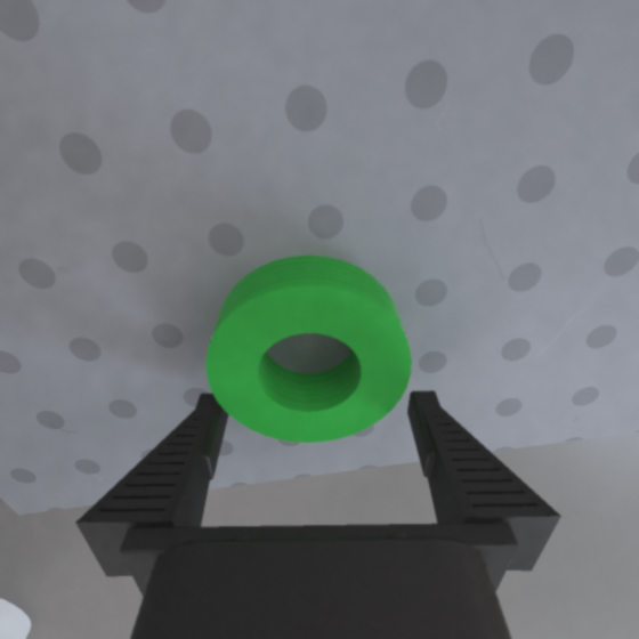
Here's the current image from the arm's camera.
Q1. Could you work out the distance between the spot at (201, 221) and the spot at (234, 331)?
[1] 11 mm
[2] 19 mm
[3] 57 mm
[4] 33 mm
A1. [4]

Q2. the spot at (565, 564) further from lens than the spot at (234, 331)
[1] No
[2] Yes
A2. [2]

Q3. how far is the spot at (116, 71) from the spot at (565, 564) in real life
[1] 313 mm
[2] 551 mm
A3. [1]

